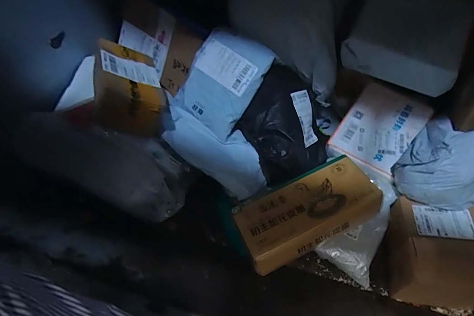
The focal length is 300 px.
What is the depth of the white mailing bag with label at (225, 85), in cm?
68.6
